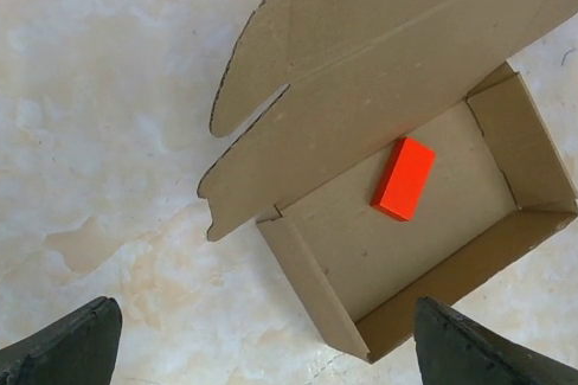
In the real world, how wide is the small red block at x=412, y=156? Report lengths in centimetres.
~2.8 cm
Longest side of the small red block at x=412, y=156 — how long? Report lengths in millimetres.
~52 mm
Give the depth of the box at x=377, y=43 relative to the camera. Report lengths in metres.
~0.197 m
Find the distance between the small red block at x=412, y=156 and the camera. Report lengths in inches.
~13.1 in
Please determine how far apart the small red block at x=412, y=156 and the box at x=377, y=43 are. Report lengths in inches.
~5.7 in
